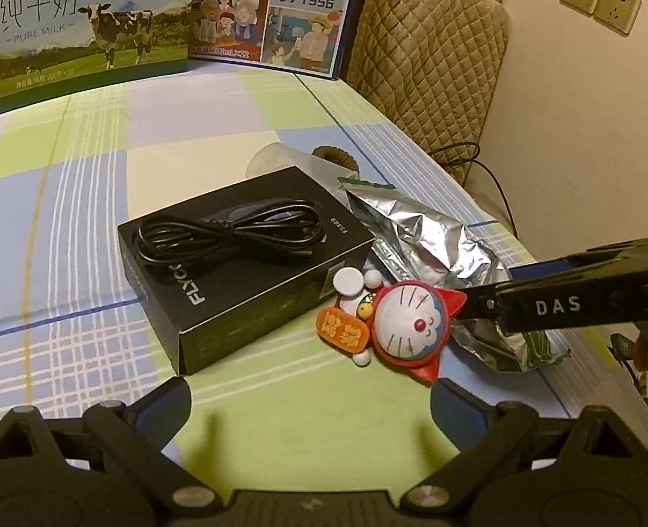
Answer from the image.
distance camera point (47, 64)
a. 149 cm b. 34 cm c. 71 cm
b. 34 cm
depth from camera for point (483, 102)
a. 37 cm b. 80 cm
b. 80 cm
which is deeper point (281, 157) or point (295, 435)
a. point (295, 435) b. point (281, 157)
b. point (281, 157)
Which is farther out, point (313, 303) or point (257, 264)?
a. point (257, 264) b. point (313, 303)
b. point (313, 303)
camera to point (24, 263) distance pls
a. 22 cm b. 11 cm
a. 22 cm
